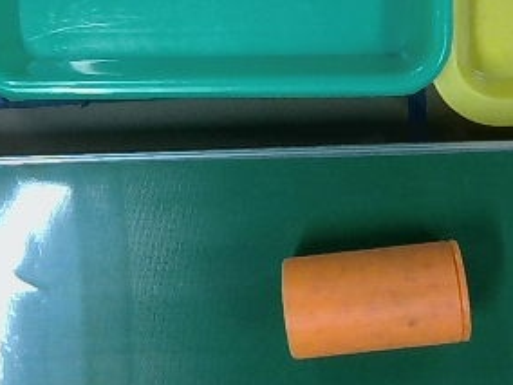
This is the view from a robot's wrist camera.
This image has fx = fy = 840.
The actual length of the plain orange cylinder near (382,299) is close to 83 mm.
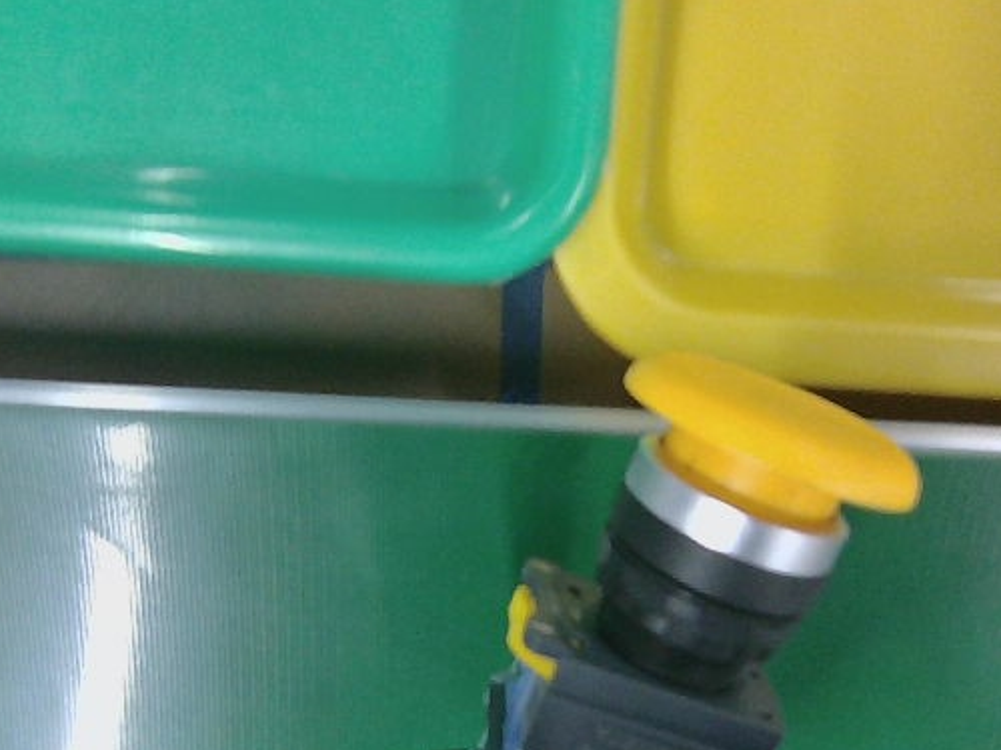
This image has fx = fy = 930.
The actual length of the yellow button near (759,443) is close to 40 mm.
